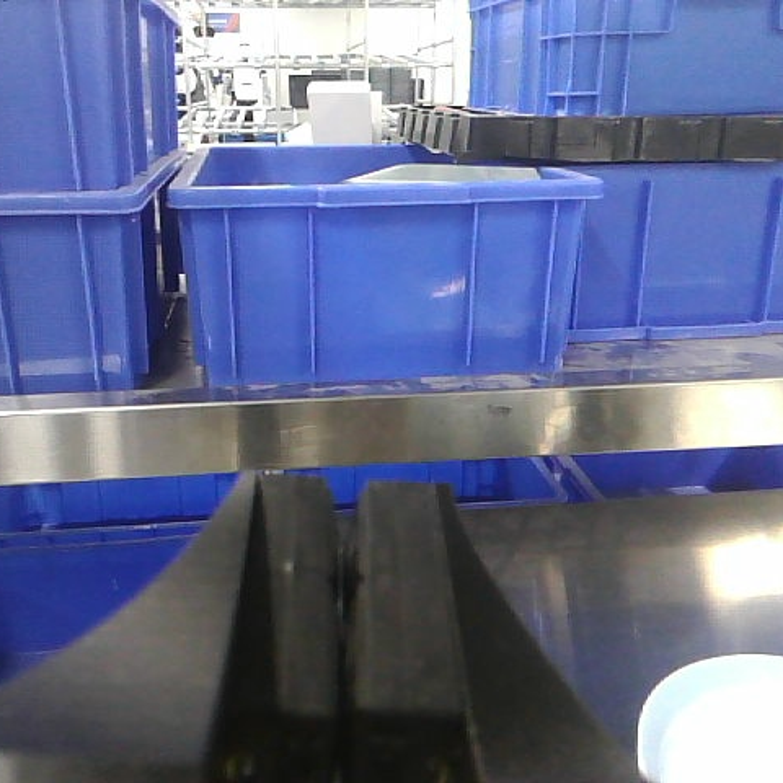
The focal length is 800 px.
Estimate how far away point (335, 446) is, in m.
0.640
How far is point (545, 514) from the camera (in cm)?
64.1
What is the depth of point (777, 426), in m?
0.672
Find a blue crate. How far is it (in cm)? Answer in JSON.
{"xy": [327, 278], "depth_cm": 64.1}
